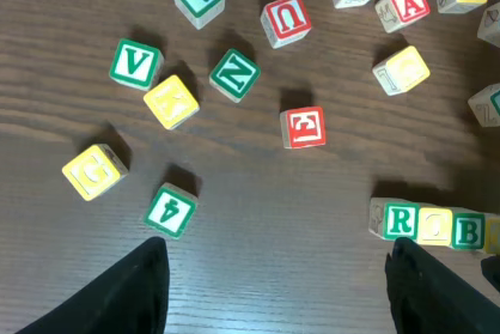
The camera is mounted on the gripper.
Operator: left or right: gripper position relative to the yellow block at (172, 104) in the image? Answer in JSON.
Robot: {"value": "right"}
Operator: To land on the yellow block at (172, 104), should the yellow-faced wooden cube at (93, 171) move up or down on screen? Answer in JSON.
Robot: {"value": "up"}
Operator: I need the green block at (233, 76) lined up with the gripper without moving the gripper. Should I move it left or right, as it appears in the image? Answer in JSON.
Robot: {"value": "right"}
Operator: gripper too close to the red-lettered cube at (303, 123). which way should it move sideways, left or right? Answer in JSON.
Robot: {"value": "left"}
Operator: would the gripper's fingertips end up short of the yellow block at (172, 104) after going 410 millimetres forward? Answer in JSON.
Robot: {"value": false}
